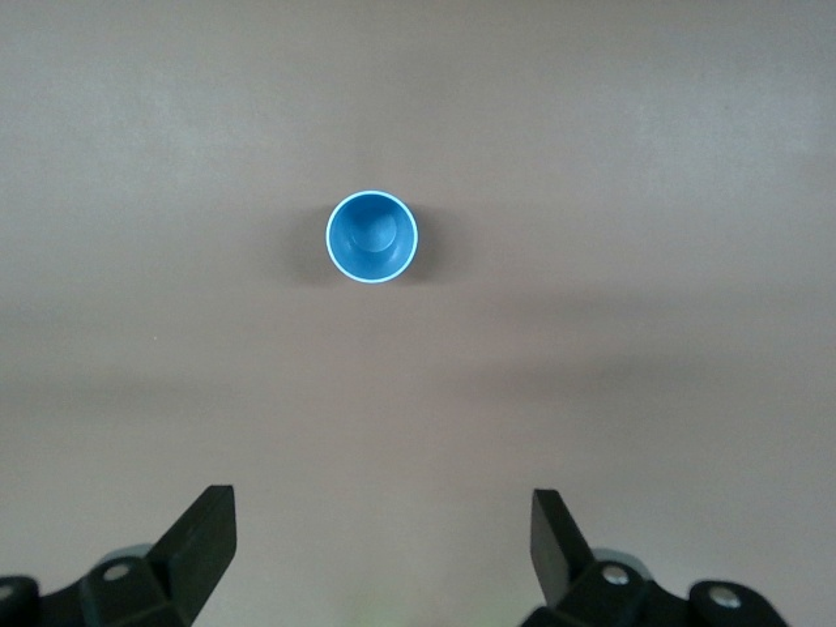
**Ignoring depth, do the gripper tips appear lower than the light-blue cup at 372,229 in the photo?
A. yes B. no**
A

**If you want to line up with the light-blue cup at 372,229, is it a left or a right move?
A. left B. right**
A

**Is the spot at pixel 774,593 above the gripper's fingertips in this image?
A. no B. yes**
A

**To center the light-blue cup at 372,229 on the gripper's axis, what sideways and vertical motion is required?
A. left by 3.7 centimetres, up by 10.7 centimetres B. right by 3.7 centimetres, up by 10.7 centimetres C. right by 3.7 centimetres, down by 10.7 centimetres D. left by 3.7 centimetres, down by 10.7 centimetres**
A

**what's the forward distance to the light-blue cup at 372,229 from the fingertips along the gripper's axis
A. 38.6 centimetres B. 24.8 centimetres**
A

